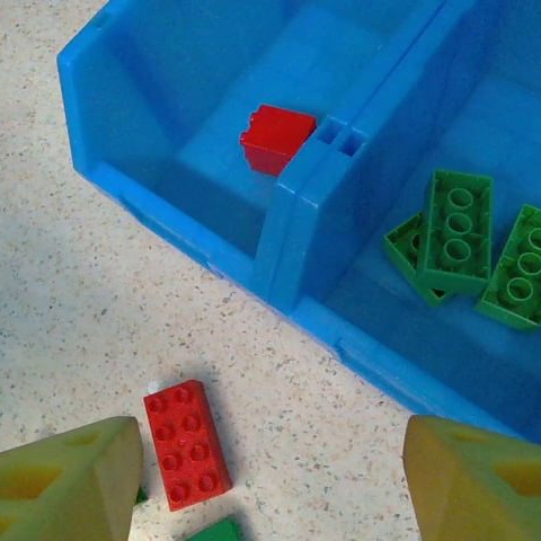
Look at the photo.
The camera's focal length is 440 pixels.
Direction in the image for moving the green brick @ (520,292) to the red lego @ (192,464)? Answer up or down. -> Down
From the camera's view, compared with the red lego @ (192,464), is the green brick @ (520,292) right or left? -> Right
